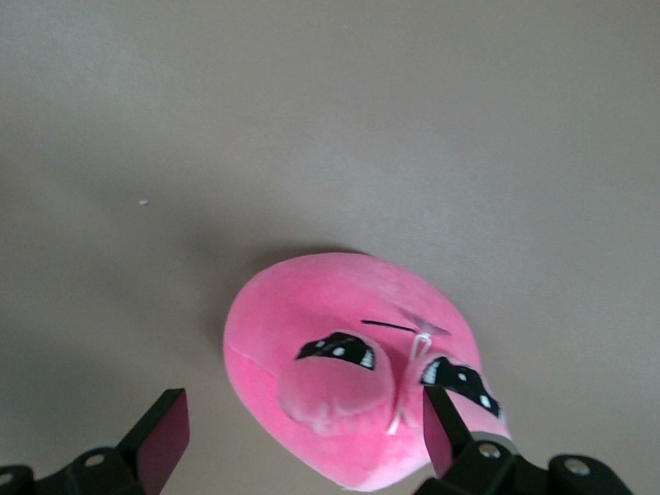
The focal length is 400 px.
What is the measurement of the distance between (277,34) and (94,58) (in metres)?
0.152

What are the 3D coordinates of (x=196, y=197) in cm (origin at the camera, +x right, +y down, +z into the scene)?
(-11.6, -4.4, 34.0)

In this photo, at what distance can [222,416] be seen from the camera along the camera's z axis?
1.187ft

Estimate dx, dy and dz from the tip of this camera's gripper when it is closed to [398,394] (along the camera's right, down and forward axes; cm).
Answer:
(4.3, 1.1, 3.0)

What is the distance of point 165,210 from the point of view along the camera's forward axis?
0.340 metres

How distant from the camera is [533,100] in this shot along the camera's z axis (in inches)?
13.30

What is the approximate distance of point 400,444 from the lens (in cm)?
21.1

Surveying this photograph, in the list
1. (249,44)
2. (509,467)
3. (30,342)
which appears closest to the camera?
(509,467)

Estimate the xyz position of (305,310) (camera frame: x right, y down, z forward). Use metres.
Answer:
(-0.016, 0.037, 0.237)

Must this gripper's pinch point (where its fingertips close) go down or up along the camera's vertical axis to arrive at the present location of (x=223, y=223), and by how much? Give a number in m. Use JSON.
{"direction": "up", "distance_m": 0.082}

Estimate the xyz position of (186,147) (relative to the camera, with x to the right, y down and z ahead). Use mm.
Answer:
(-123, -85, 335)

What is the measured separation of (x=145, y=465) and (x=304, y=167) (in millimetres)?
262

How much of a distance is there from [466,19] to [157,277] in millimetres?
342

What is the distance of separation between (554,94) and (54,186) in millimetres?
433

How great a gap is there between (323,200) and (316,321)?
141mm

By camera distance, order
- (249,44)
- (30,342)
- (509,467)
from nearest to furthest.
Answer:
1. (509,467)
2. (249,44)
3. (30,342)

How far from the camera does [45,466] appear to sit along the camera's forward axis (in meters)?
0.362

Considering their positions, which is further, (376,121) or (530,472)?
(376,121)

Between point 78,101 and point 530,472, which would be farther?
point 78,101

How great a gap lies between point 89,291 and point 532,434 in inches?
16.73

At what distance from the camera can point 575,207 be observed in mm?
349

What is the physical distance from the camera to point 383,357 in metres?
0.194

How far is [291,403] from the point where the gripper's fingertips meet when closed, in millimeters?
13

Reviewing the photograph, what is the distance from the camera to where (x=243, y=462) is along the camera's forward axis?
36.7 centimetres

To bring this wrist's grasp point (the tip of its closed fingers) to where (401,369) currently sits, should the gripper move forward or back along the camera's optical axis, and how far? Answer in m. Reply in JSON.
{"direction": "forward", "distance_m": 0.040}

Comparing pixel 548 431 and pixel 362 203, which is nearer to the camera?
pixel 362 203

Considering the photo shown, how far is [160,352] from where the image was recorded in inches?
13.92
